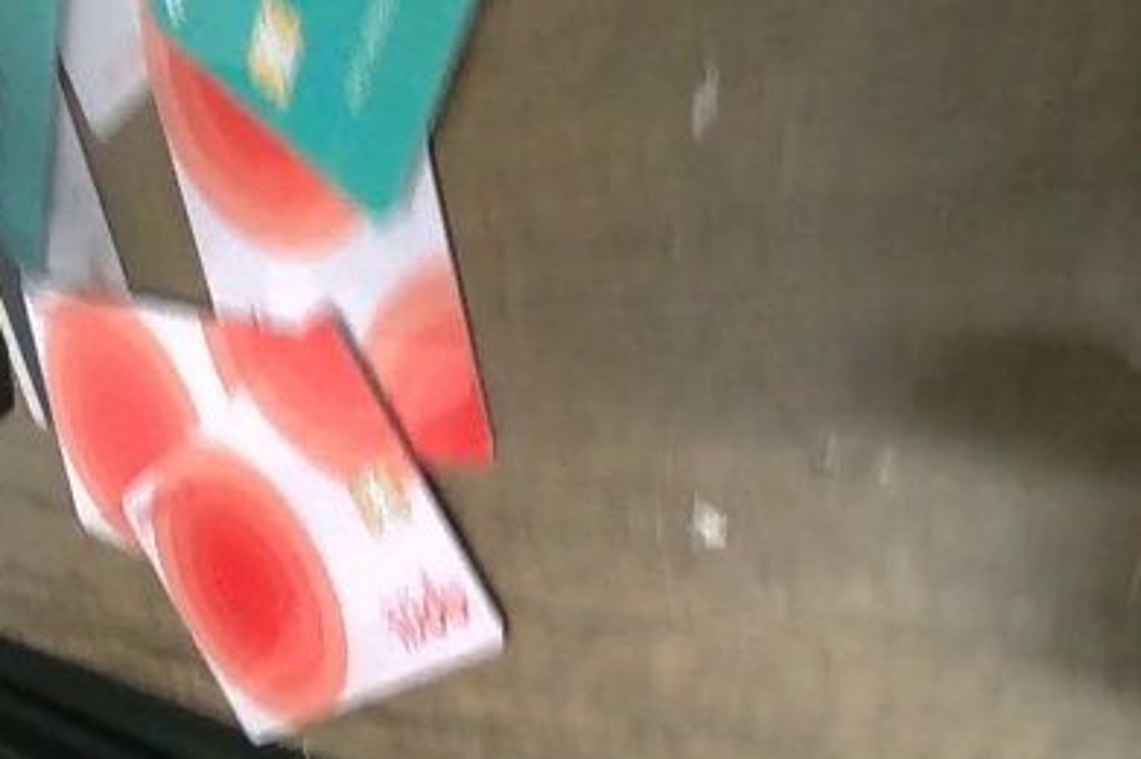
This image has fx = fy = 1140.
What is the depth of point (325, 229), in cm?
15.8
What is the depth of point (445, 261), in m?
0.146
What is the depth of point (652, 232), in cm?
12.5
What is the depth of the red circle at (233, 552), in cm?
20.6
